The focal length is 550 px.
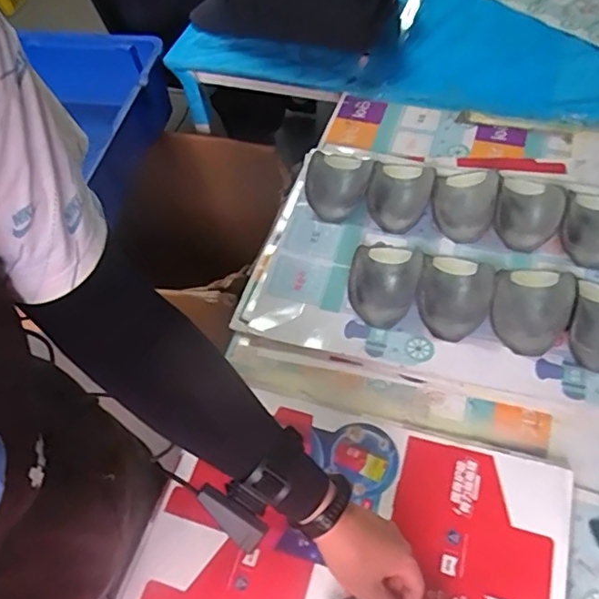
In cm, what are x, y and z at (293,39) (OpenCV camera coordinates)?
(-1.3, -56.8, 120.4)

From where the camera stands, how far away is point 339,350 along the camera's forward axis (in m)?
0.789

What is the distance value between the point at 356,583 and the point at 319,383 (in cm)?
31.1

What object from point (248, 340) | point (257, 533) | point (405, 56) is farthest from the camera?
point (405, 56)

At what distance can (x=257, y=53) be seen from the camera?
4.089ft

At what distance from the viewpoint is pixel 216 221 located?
4.783ft

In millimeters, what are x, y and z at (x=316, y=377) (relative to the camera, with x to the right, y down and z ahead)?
(24, 109, 775)

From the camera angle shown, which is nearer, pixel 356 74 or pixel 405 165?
pixel 405 165

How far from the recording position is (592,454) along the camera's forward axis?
2.224 feet

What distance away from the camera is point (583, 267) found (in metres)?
0.830

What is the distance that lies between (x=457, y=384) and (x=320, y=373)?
0.187 metres

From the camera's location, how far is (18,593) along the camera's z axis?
1.338 ft

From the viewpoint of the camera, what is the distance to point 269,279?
2.861ft

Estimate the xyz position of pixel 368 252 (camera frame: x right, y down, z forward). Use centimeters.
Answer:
(10.9, -7.4, 87.0)

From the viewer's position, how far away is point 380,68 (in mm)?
1159

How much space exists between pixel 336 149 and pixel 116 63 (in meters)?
0.660

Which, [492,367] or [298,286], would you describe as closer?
[492,367]

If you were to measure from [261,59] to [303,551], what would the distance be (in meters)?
1.031

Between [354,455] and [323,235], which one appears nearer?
[354,455]

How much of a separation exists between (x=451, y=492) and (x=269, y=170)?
89.1 centimetres

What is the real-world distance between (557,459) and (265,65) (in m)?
0.998

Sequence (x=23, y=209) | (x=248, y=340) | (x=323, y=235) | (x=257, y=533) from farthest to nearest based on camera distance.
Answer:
(x=323, y=235), (x=248, y=340), (x=257, y=533), (x=23, y=209)

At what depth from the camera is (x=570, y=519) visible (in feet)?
2.080
